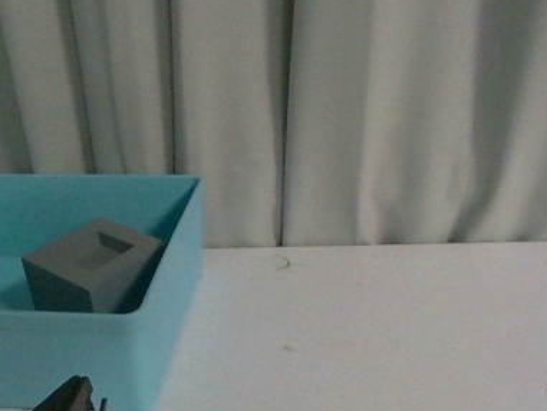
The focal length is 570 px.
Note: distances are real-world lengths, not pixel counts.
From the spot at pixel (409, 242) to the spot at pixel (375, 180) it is 4 inches.
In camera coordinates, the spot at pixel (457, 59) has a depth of 22 inches.
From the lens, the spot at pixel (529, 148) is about 24 inches away.
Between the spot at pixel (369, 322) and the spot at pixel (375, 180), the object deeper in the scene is the spot at pixel (375, 180).
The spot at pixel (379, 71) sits 22 inches from the camera.
